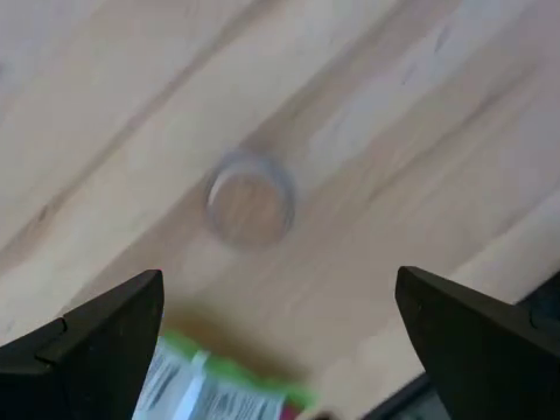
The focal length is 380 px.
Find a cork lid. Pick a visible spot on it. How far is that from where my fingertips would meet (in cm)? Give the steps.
Where the fingertips would meet: pixel (277, 279), depth: about 11.0 cm
Cork lid: pixel (249, 215), depth: about 21.0 cm
Ahead = object depth - fingertip depth = 21.0 - 11.0 = 10.0 cm
Right of the fingertips: about -0.6 cm
Down from the fingertips: about -1.8 cm
Straight-line distance = sqrt(ahead^2 + right^2 + down^2) = sqrt(10.0^2 + (-0.6)^2 + (-1.8)^2) = 10.2 cm
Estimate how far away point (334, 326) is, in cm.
22.8
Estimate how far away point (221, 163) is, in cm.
20.3
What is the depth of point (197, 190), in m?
0.207
